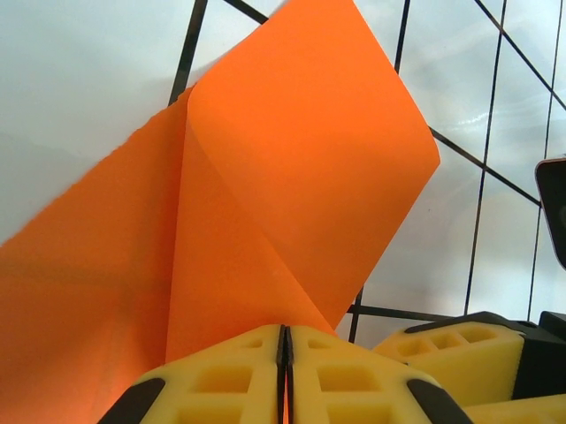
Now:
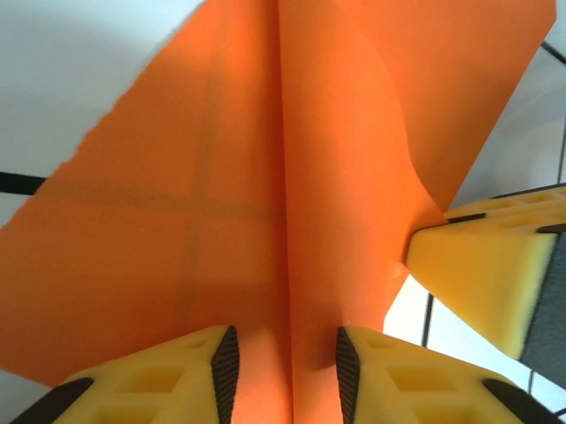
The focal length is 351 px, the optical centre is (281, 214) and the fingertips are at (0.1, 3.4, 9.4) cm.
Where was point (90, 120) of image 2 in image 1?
[33, 211]
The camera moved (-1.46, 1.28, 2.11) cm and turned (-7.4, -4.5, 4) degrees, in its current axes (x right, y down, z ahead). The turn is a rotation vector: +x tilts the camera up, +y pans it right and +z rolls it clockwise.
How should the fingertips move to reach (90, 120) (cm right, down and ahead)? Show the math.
In image 1: (33, 211)
Lens distortion: small
With the camera's turn undone = (33, 211) rotated by (7.4, 4.5, -4) degrees = (70, 182)
Shift in y = 182 - 120 = 62 px
Pixels from centre = 182 - 214 = -32 px
Depth = (focal length × move down - pixels from centre × move ahead) / shift = (351 × 1.28 - (-32) × 2.11) / 62 = (449.28 - (-67.52)) / 62 = 516.8 / 62 = 8.3 cm
Right of the camera = (x - centre x) × depth / focal length = (90 - 281) × 8.3 / 351 = -4.5 cm
Down from the camera = (y - centre y) × depth / focal length = (120 - 214) × 8.3 / 351 = -2.2 cm
Offset = (right, down, depth) - fingertips = (-4.5, -2.2, 8.3) - (0.1, 3.4, 9.4) = (-4.6, -5.6, -1.1) cm
Between the fingers? no
